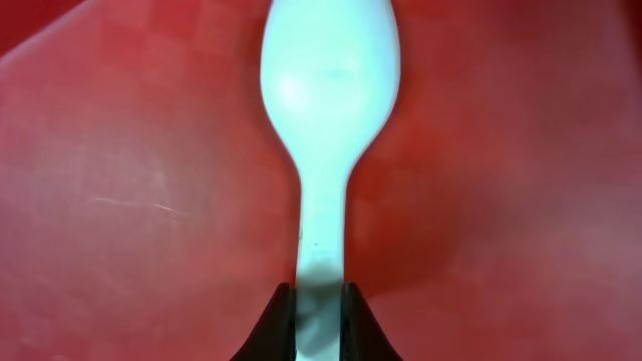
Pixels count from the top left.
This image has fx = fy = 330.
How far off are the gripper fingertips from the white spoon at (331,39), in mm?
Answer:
~70 mm
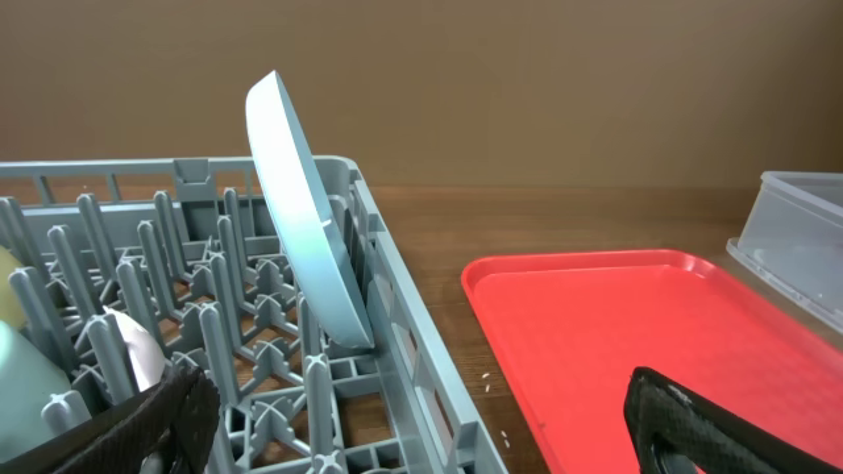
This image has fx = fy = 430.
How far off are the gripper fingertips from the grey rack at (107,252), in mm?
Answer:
~367 mm
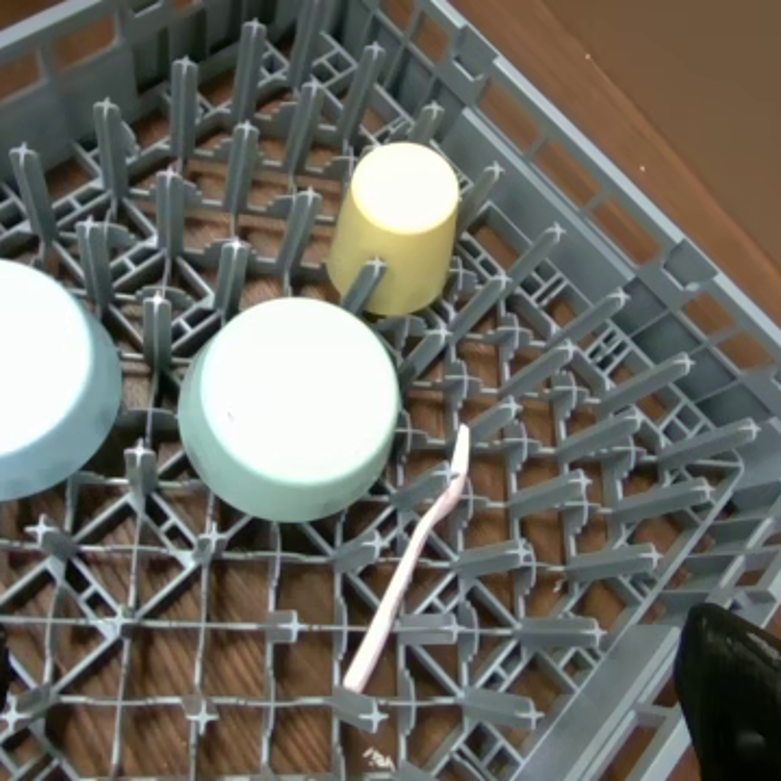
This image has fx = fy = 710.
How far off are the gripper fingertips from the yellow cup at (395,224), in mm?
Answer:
~300 mm
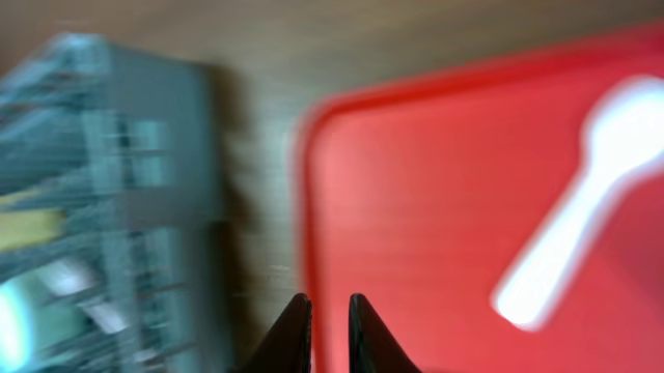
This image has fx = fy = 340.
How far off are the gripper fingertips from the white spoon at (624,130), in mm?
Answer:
~209 mm
